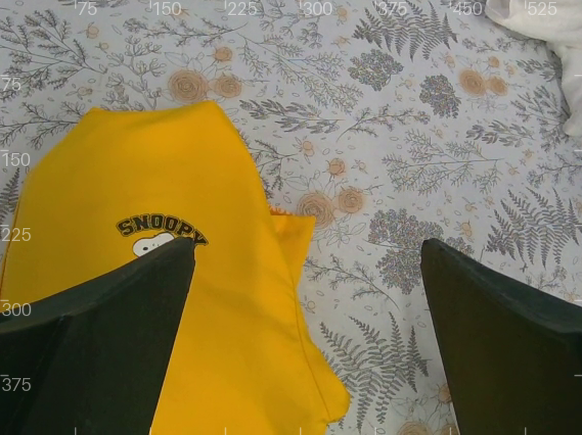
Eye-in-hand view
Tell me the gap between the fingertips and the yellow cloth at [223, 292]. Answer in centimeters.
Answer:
~16.1 cm
